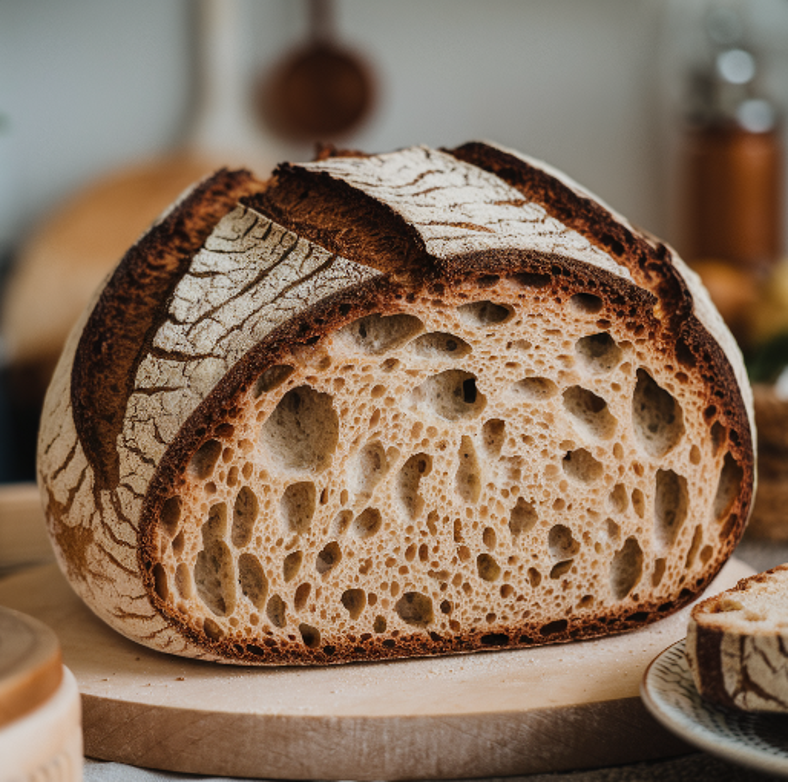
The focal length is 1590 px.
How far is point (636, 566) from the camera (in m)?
0.499
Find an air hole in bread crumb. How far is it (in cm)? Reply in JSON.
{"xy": [377, 333], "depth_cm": 47.6}
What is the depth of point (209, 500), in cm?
46.3
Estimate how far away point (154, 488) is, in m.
0.454
